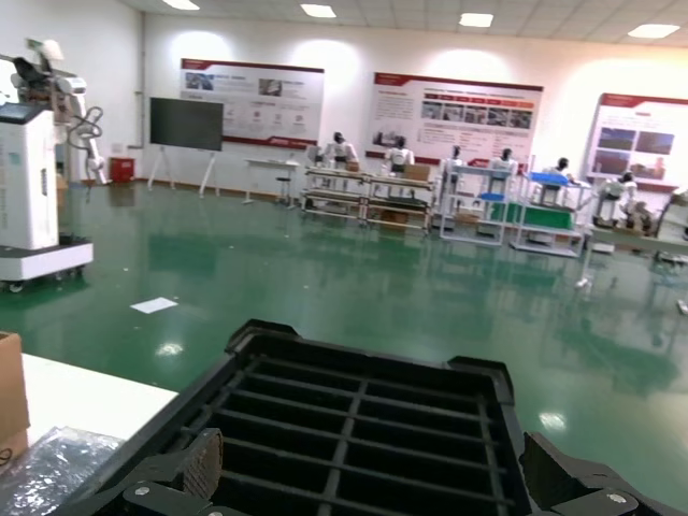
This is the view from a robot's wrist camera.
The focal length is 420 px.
What distance is point (317, 117) from the camera at in m? Reply in plain English. -> Along the camera's viewing axis, point (317, 117) is 7.45 m out.
For this image, determine the depth of point (507, 37). I need it in m. Reply in plain English. -> Relative to the camera, point (507, 37) sits at a depth of 6.66 m.
How distant is point (645, 329) from point (649, 450) in m? Reply in plain English. -> The distance from point (649, 450) to point (645, 329) is 2.07 m.
Quick check: how far is point (507, 37) from point (317, 117) in m? Reply in plain English. -> The distance of point (507, 37) from point (317, 117) is about 3.35 m.
Quick one: depth of point (645, 329) in m? Reply in plain English. -> Point (645, 329) sits 3.56 m from the camera.
Tell which is farther away: point (168, 201) or point (649, 450). Reply in plain English. -> In this photo, of point (168, 201) and point (649, 450), the more distant one is point (168, 201).
Say the depth of point (196, 59). I need it in m. Reply in plain English. -> The depth of point (196, 59) is 7.66 m.
the camera and point (240, 29) more than 10 m apart? -> No
